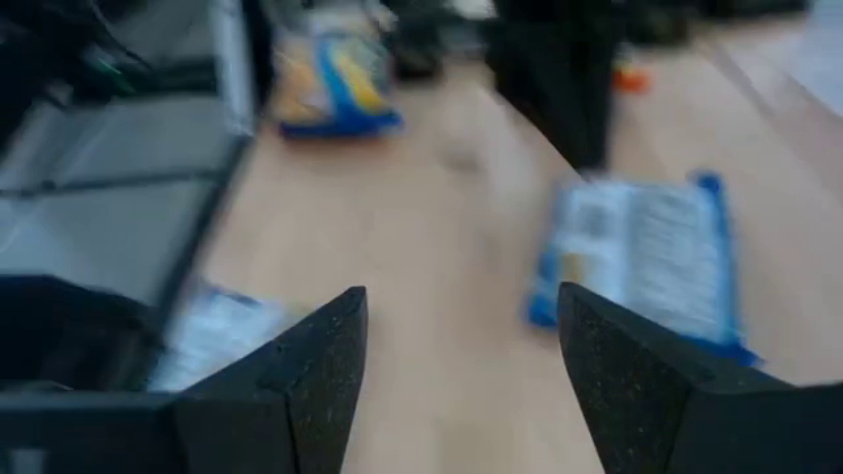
Query: lateral offset of the blue packet @ (646, 265) from the gripper fingers?
Result: 11.9cm right.
Query: From where this photo was taken, how far away is the blue packet @ (646, 265)?
Result: 24.5cm.
